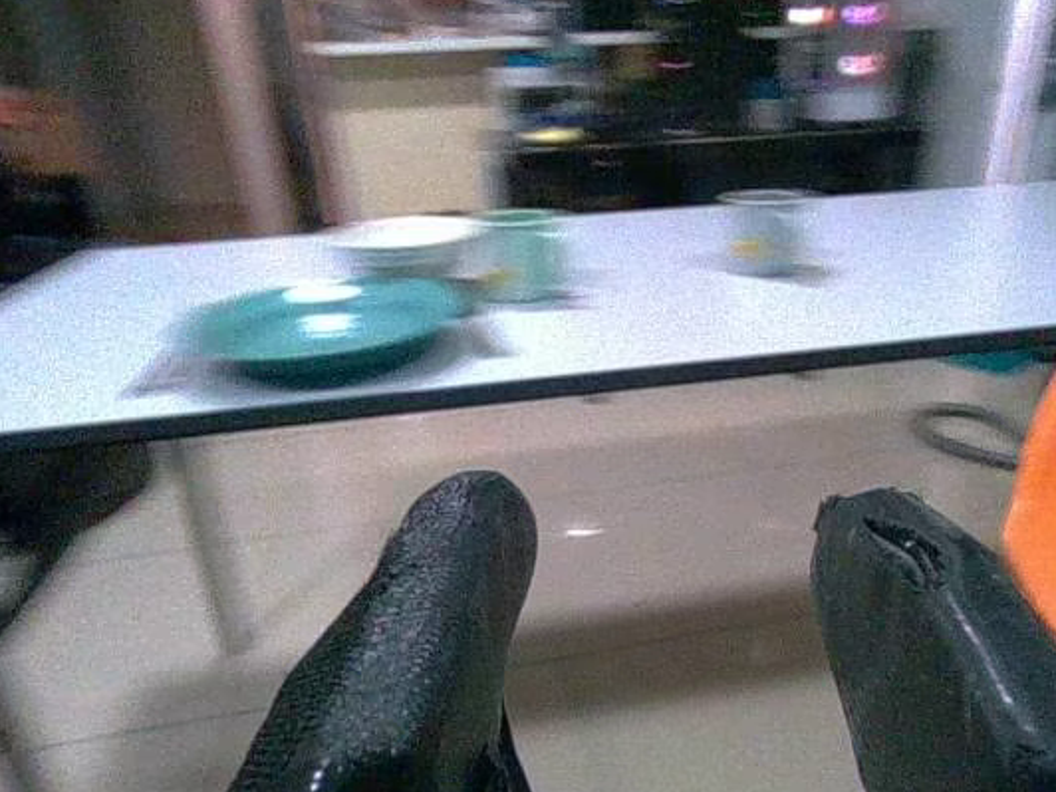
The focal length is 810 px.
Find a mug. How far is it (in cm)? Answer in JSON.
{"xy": [523, 241], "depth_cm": 77.3}
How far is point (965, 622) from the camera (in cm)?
6.6
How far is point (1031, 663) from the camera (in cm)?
6.2
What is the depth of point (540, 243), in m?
0.764
